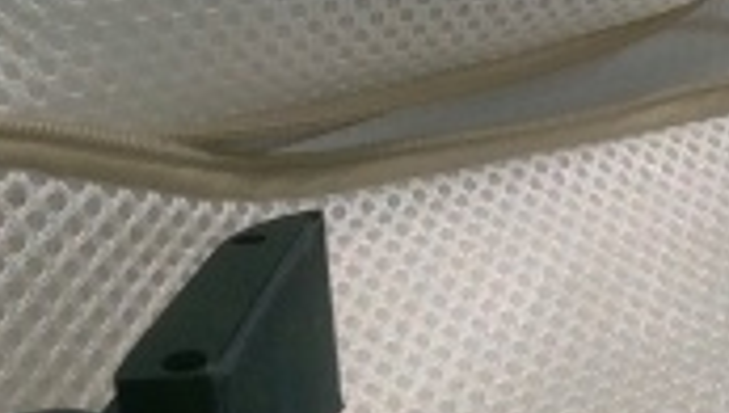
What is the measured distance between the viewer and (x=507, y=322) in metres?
0.142

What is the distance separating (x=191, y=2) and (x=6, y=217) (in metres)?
0.039

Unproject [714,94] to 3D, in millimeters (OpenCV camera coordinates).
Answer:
(68, -22, 171)

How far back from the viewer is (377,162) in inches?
6.24

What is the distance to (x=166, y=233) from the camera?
13.4 centimetres

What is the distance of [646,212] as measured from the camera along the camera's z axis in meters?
0.156

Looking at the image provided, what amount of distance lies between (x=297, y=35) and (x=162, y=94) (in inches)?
0.86

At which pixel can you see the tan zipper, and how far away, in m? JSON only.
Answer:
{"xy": [503, 136], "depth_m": 0.164}

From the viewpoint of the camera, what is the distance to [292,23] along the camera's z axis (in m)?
0.143

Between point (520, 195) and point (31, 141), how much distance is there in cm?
7.6

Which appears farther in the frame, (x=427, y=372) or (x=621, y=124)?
(x=621, y=124)

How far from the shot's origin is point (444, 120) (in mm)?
165

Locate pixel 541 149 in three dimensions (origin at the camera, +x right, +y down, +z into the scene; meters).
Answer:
(0.032, -0.010, 0.164)

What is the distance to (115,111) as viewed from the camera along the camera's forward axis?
5.58 inches

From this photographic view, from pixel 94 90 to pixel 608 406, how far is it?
88 millimetres

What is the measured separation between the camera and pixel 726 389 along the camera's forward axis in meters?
0.135
